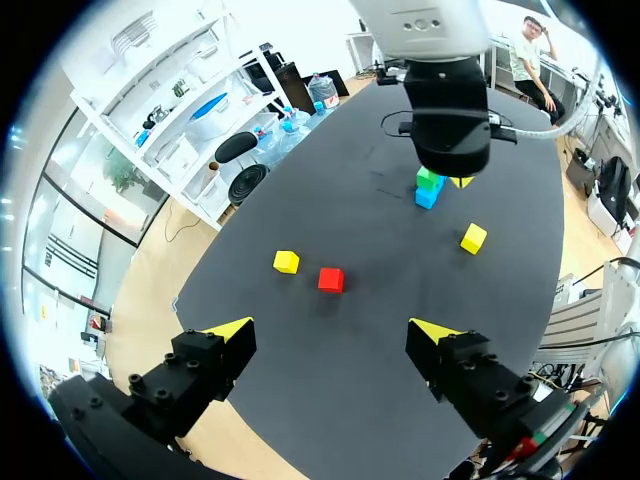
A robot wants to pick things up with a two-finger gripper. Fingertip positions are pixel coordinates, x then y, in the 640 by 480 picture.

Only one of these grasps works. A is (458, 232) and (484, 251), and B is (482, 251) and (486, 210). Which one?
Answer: A

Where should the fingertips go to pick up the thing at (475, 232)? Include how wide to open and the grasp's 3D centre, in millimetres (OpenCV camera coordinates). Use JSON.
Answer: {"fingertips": [[458, 233], [484, 249]], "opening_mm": 52, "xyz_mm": [224, -4, 279]}

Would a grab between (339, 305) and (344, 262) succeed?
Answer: Yes

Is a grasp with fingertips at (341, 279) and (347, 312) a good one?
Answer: No

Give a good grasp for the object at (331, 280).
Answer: [[331, 299], [339, 268]]

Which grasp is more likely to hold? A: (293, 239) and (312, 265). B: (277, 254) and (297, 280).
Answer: B

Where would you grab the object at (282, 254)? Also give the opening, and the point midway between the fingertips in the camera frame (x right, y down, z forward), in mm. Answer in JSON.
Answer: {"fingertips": [[269, 274], [310, 254]], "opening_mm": 85, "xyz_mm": [-72, 35, 364]}

